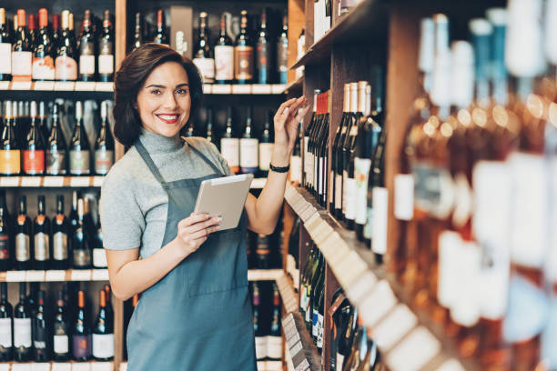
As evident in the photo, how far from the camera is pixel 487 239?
654 millimetres

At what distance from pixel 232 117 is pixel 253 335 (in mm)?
1566

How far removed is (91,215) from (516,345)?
292 centimetres

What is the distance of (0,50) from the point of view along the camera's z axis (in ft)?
9.82

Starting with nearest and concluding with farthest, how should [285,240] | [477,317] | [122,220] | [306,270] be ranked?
[477,317] → [122,220] → [306,270] → [285,240]

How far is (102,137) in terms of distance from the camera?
3209 mm

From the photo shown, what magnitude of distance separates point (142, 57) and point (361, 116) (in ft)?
2.50

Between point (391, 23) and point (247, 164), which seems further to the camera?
point (247, 164)

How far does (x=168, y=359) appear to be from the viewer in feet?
6.09

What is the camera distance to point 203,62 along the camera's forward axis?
3066 millimetres

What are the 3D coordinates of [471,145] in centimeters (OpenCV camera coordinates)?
(25, -5, 76)

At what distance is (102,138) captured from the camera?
3205mm

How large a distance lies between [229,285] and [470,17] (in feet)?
4.05

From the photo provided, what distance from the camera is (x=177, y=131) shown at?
76.2 inches

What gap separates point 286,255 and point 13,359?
155cm

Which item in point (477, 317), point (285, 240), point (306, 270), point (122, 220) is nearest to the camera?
point (477, 317)

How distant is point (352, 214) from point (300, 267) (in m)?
1.03

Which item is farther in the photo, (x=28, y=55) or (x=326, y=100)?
(x=28, y=55)

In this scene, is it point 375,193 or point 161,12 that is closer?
point 375,193

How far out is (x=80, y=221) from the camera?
3.19 metres

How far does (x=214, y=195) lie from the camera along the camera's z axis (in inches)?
64.9

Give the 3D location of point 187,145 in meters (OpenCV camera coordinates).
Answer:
(-0.32, -0.14, 2.06)

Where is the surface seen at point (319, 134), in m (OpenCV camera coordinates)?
(0.15, -0.18, 2.12)
